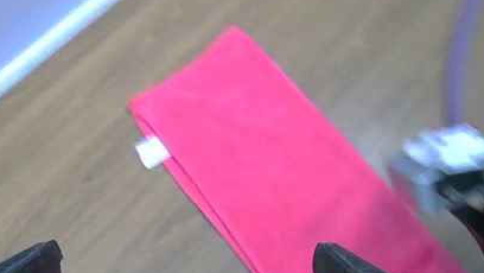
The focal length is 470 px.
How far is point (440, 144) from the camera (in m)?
0.25
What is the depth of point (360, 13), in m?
0.50
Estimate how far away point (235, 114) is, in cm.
46.5
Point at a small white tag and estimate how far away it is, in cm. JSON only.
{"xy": [152, 152], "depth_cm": 45.7}
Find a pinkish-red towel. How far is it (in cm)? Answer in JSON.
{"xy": [279, 182], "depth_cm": 43.9}
